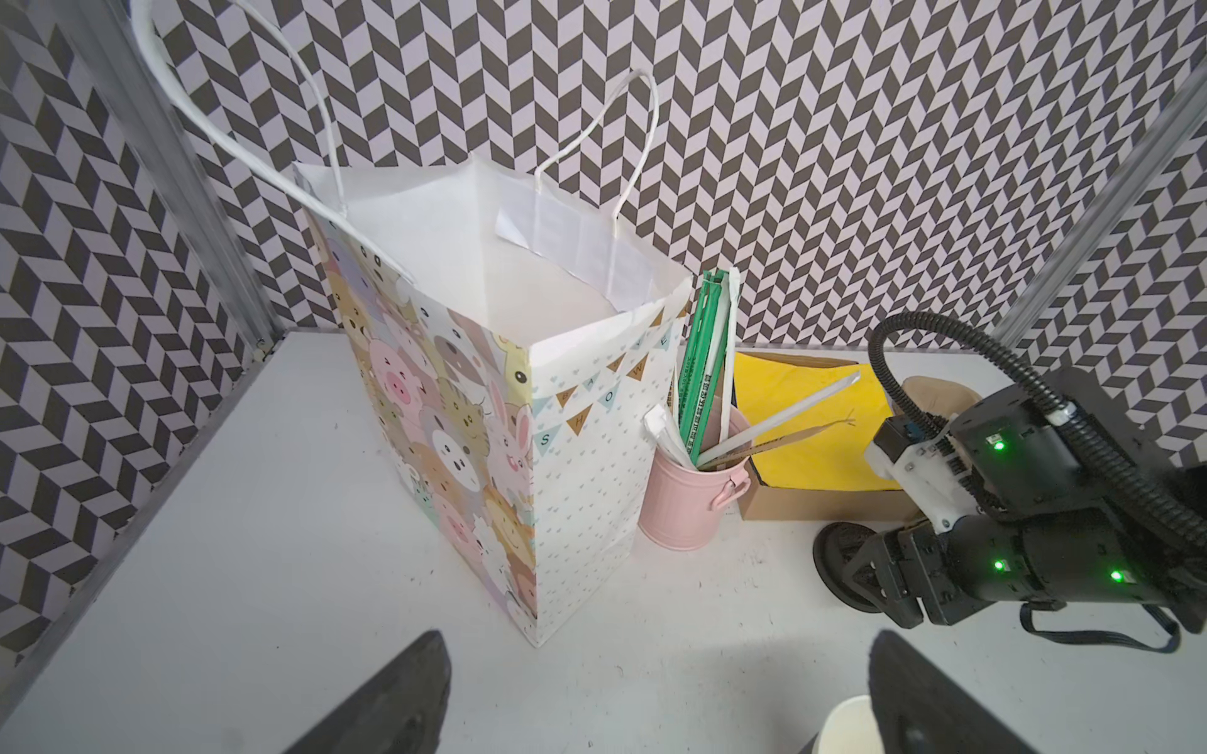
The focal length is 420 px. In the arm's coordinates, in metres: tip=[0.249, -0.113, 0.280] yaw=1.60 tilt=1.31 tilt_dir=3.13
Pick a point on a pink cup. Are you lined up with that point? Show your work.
Pink cup: at (689, 496)
Going straight down, the gripper lands: below the image
Offset right in the image ~ 0.068 m
Offset up in the image ~ 0.193 m
Image right, in the arm's axes = (cos(yaw), sin(yaw)) = (cos(1.60), sin(1.60)) = (-0.029, 1.000)
Image up, in the arm's axes = (-sin(yaw), cos(yaw)) = (-1.000, -0.029)
Move = offset right * image right + offset up * image up = 0.068 * (-0.029, 1.000) + 0.193 * (-1.000, -0.029) = (-0.195, 0.062) m
Target = tip + move = (0.249, -0.113) + (-0.195, 0.062) = (0.054, -0.051) m
Length of the move = sqrt((-0.195)**2 + 0.062**2) = 0.205 m
Lined up (within 0.02 m)? 0.205 >= 0.02, so no
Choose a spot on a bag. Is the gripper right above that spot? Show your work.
Bag: at (513, 310)
Going straight down, the gripper lands: below the image
Offset right in the image ~ -0.098 m
Offset up in the image ~ 0.289 m
Image right, in the arm's axes = (cos(yaw), sin(yaw)) = (cos(1.60), sin(1.60)) = (-0.029, 1.000)
Image up, in the arm's axes = (-sin(yaw), cos(yaw)) = (-1.000, -0.029)
Move = offset right * image right + offset up * image up = -0.098 * (-0.029, 1.000) + 0.289 * (-1.000, -0.029) = (-0.286, -0.106) m
Target = tip + move = (0.249, -0.113) + (-0.286, -0.106) = (-0.037, -0.219) m
Length of the move = sqrt((-0.286)**2 + (-0.106)**2) = 0.305 m
Lined up (within 0.02 m)? 0.305 >= 0.02, so no
